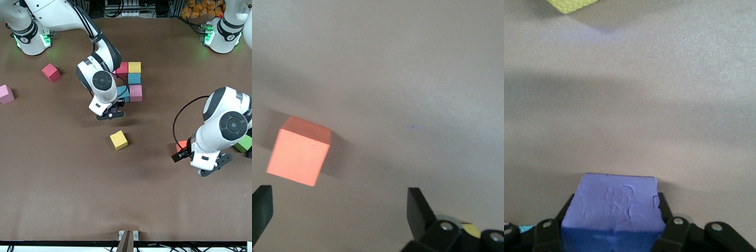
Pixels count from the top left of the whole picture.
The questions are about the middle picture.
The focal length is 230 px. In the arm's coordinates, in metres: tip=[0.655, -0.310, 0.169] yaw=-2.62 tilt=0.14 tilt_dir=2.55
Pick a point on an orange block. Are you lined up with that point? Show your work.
Orange block: at (298, 150)
Spot straight below the gripper: (340, 130)
Error right in the image ≈ -0.050 m
Error up in the image ≈ -0.006 m
Image right, in the arm's axes = (cos(yaw), sin(yaw)) = (cos(-2.62), sin(-2.62)) = (-0.867, -0.498)
Image up, in the arm's axes = (-sin(yaw), cos(yaw)) = (0.498, -0.867)
Move = error right · image right + error up · image up = -0.050 · (-0.867, -0.498) + (-0.006) · (0.498, -0.867) = (0.040, 0.030) m
Goal = tip + move = (0.655, -0.310) + (0.040, 0.030) = (0.695, -0.280) m
Distance to move = √(0.040² + 0.030²) = 0.050 m
Lined up (within 0.02 m)? 0.050 ≥ 0.02, so no
